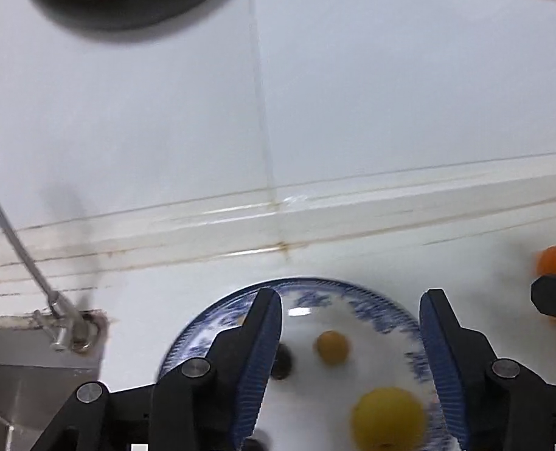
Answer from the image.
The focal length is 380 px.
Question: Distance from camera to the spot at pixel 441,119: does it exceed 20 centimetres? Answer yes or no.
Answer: yes

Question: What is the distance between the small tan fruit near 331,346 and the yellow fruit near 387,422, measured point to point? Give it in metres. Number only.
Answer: 0.081

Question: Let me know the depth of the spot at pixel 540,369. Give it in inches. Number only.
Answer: 9.0

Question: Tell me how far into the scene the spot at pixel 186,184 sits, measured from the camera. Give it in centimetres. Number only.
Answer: 34.5

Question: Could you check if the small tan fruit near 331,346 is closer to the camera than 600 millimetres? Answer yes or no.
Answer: yes

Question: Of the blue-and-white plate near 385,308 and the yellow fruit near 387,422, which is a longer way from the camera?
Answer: blue-and-white plate

